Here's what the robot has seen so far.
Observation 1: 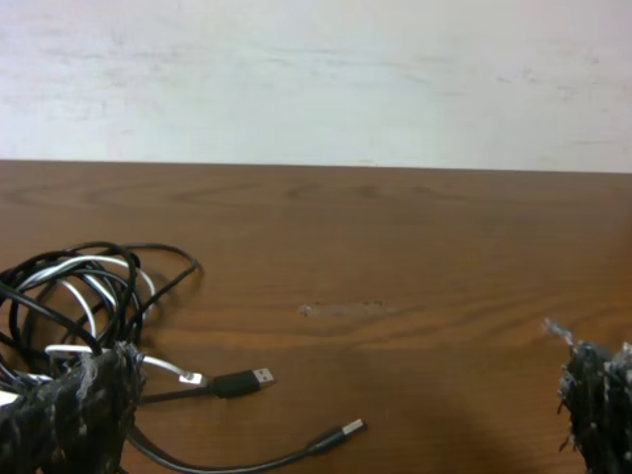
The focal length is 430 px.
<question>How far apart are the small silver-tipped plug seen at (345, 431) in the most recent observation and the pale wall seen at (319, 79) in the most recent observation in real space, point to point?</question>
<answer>around 43.9 cm</answer>
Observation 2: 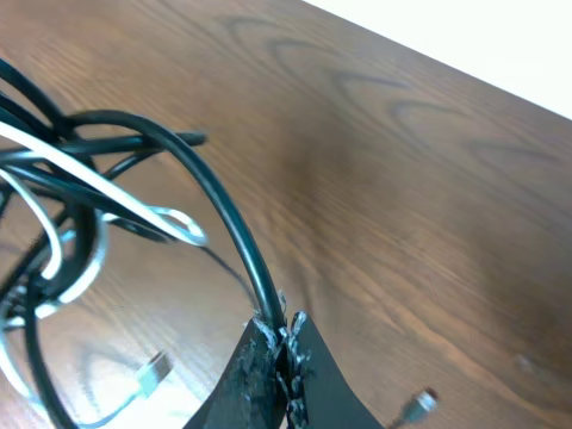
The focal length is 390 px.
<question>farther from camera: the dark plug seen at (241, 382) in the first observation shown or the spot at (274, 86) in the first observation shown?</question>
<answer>the spot at (274, 86) in the first observation shown</answer>
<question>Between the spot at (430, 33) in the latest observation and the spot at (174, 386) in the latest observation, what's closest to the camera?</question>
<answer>the spot at (174, 386) in the latest observation</answer>
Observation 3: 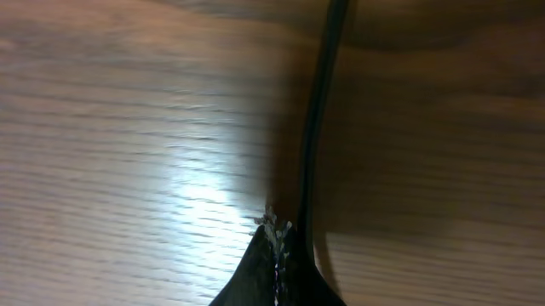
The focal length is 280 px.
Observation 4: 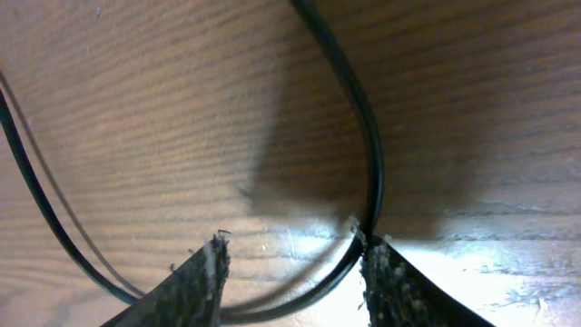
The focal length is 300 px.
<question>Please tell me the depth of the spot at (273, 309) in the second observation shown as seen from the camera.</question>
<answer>around 8.8 cm</answer>
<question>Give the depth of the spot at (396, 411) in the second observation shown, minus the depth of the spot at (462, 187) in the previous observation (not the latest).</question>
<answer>28.5 cm</answer>
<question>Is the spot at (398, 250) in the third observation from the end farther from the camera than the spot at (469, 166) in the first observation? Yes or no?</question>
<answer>no</answer>
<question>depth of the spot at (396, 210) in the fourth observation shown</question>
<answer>around 9.8 cm</answer>
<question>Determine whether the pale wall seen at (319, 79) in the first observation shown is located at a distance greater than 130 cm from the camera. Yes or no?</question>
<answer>no</answer>
